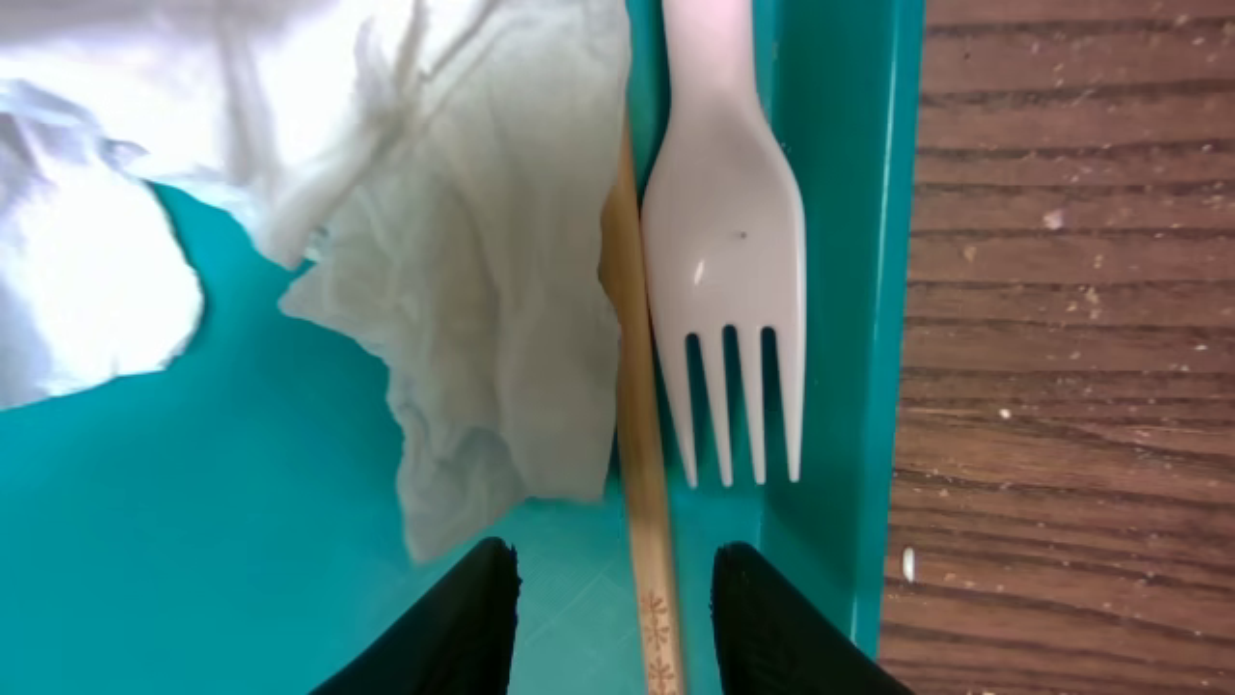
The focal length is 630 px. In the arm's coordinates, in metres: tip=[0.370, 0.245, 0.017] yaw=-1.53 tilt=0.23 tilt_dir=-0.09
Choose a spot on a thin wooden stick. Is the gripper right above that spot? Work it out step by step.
Thin wooden stick: at (641, 464)
Where the gripper would land: (608, 519)
Offset right in the picture ≈ 0.006 m
Offset up in the picture ≈ 0.013 m
Picture right, in the arm's axes = (cos(yaw), sin(yaw)) = (cos(-1.53), sin(-1.53)) = (0.041, -0.999)
Picture up, in the arm's axes = (-sin(yaw), cos(yaw)) = (0.999, 0.041)
Move = offset right × picture right + offset up × picture up = 0.006 × (0.041, -0.999) + 0.013 × (0.999, 0.041) = (0.013, -0.005) m
New position = tip + move = (0.370, 0.245) + (0.013, -0.005) = (0.383, 0.240) m
Length of the move = √(0.013² + (-0.005)²) = 0.014 m
Lined up (within 0.02 m)? 0.014 < 0.02, so yes
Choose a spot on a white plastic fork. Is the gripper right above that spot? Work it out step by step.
White plastic fork: at (724, 290)
Where the gripper would land: (608, 519)
Offset right in the picture ≈ 0.018 m
Offset up in the picture ≈ 0.042 m
Picture right, in the arm's axes = (cos(yaw), sin(yaw)) = (cos(-1.53), sin(-1.53)) = (0.041, -0.999)
Picture up, in the arm's axes = (-sin(yaw), cos(yaw)) = (0.999, 0.041)
Move = offset right × picture right + offset up × picture up = 0.018 × (0.041, -0.999) + 0.042 × (0.999, 0.041) = (0.043, -0.016) m
New position = tip + move = (0.370, 0.245) + (0.043, -0.016) = (0.413, 0.229) m
Length of the move = √(0.043² + (-0.016)²) = 0.046 m
Lined up (within 0.02 m)? 0.046 ≥ 0.02, so no
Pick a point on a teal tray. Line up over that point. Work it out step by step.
Teal tray: at (234, 541)
Where the gripper would land: (608, 519)
Offset right in the picture ≈ -0.067 m
Offset up in the picture ≈ -0.005 m
Picture right, in the arm's axes = (cos(yaw), sin(yaw)) = (cos(-1.53), sin(-1.53)) = (0.041, -0.999)
Picture up, in the arm's axes = (-sin(yaw), cos(yaw)) = (0.999, 0.041)
Move = offset right × picture right + offset up × picture up = -0.067 × (0.041, -0.999) + (-0.005) × (0.999, 0.041) = (-0.008, 0.067) m
New position = tip + move = (0.370, 0.245) + (-0.008, 0.067) = (0.362, 0.312) m
Length of the move = √((-0.008)² + 0.067²) = 0.067 m
Lined up to begin with (within 0.02 m)? 0.067 ≥ 0.02, so no
